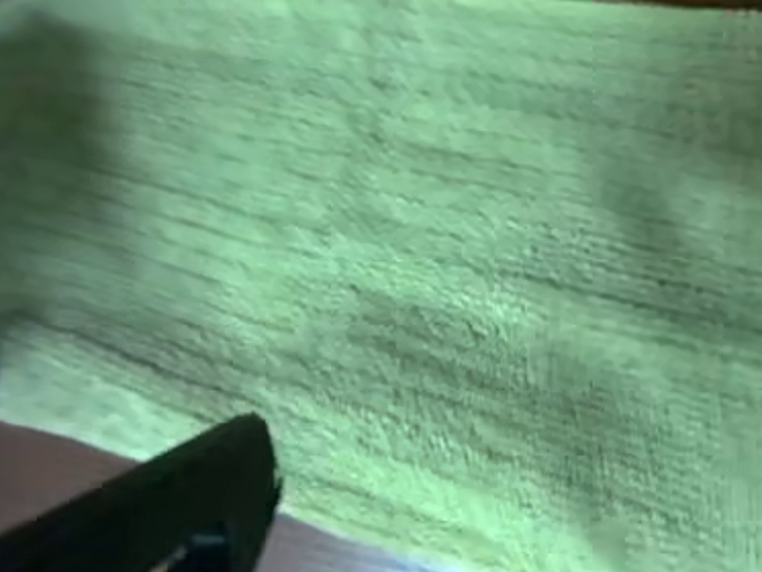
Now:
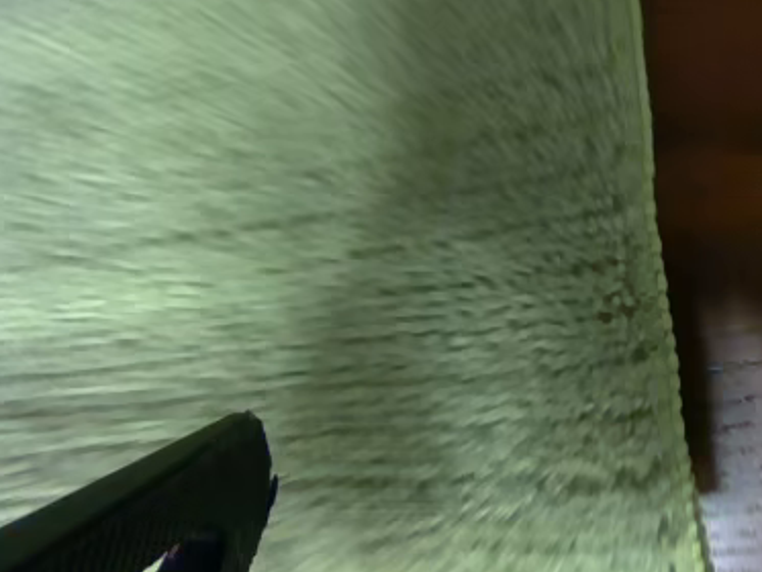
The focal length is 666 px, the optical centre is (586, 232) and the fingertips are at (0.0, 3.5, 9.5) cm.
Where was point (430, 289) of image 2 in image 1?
[702, 388]
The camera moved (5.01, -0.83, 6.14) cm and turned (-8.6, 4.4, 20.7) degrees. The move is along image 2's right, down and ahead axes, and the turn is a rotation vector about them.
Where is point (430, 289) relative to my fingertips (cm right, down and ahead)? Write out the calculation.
Same point in image 1: (702, 388)
Lens distortion: small
Corrected for the turn = (702, 388) rotated by (8.6, -4.4, -20.7) degrees = (678, 246)
Shift in x = 678 - 430 = 248 px
Pixels from centre = 678 - 586 = 92 px
Depth = (focal length * move right - pixels from centre * move ahead) / shift = (666 * 5.01 - 92 * 6.14) / 248 = (3336.66 - 564.88) / 248 = 2771.78 / 248 = 11.2 cm
Right of the camera = (x - centre x) * depth / focal length = (430 - 586) * 11.2 / 666 = -2.6 cm
Down from the camera = (y - centre y) * depth / focal length = (289 - 232) * 11.2 / 666 = 1.0 cm
From the fingertips = (right, down, depth) - fingertips = (-2.6, 1.0, 11.2) - (0.0, 3.5, 9.5) = (-2.6, -2.5, 1.7) cm
Would closing now pinch that exact spot? no
